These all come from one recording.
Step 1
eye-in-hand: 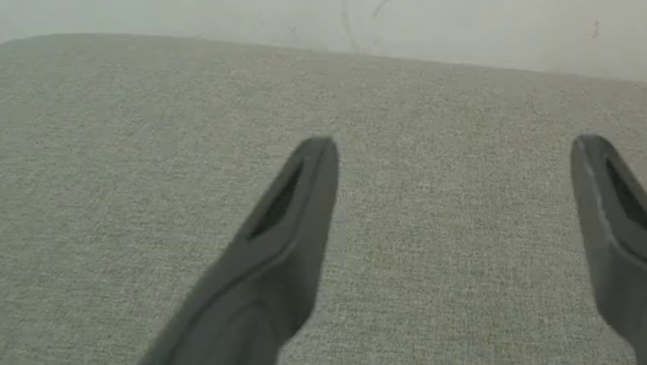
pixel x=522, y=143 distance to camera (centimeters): 36
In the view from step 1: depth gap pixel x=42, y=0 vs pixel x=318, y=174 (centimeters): 61
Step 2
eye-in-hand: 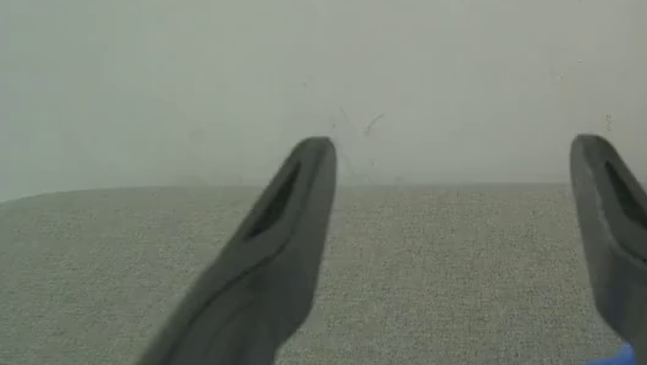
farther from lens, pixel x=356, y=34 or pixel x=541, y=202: pixel x=356, y=34
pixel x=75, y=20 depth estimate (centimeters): 61
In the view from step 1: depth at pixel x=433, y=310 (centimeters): 27
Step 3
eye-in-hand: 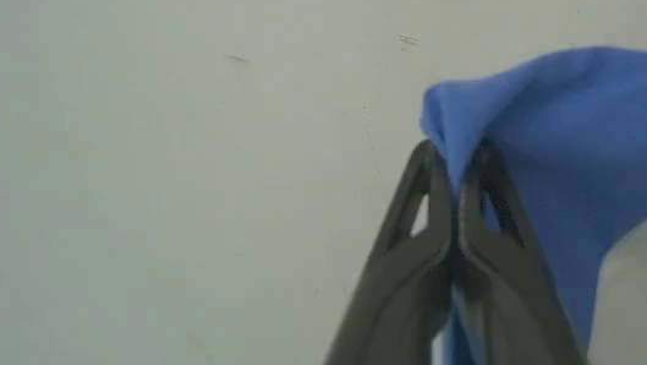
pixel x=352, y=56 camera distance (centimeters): 44
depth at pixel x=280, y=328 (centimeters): 55
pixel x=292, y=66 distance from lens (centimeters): 45
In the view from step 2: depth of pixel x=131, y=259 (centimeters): 42
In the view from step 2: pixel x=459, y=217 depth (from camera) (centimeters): 40
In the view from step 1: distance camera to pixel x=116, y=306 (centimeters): 29
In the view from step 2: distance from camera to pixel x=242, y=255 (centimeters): 9
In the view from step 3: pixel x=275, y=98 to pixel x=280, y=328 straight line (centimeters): 20
